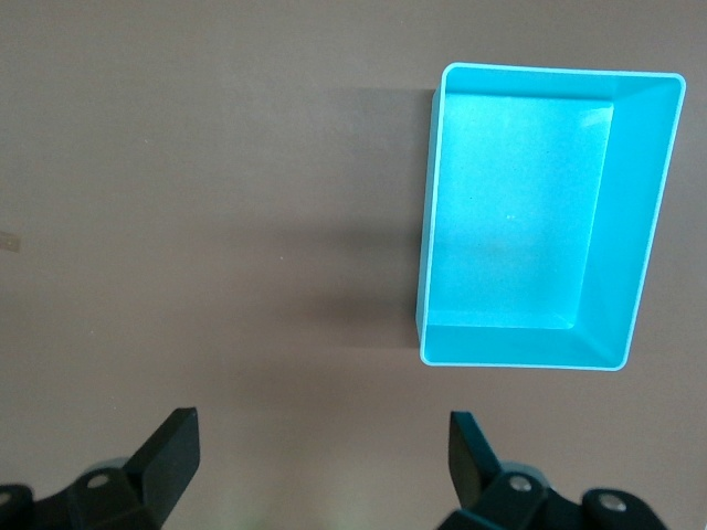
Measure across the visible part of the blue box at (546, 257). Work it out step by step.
Actual size: about 32.2 cm
Opposite edges: (538, 367), (560, 69)
Size in pixels = sqrt((560 - 538)^2 + (367 - 69)^2) = 299 px
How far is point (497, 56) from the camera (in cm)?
50.7
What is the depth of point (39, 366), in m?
0.59
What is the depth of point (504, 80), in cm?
45.9
